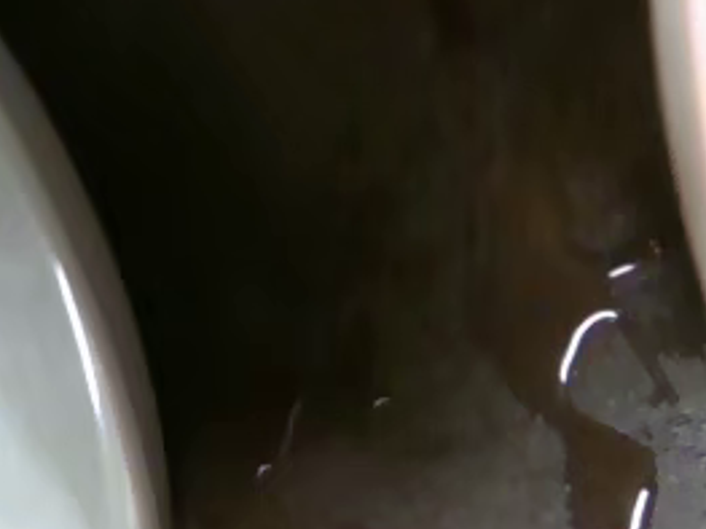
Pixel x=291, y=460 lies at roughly 10 cm from the camera.
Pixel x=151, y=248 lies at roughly 10 cm from the camera.
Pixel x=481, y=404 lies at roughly 10 cm from the camera.
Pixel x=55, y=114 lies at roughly 9 cm from the camera.
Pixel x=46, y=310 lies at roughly 10 cm from the camera.
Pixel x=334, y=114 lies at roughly 9 cm from the camera.
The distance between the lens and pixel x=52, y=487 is 11 cm.
